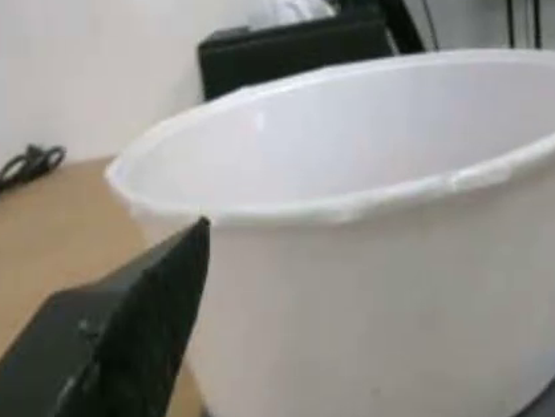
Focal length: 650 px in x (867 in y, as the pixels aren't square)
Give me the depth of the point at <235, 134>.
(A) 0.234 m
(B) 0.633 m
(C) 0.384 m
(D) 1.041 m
C
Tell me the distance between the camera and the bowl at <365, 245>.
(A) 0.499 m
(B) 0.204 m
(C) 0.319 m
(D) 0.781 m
B
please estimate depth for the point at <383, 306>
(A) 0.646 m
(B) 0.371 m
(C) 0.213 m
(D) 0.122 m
C
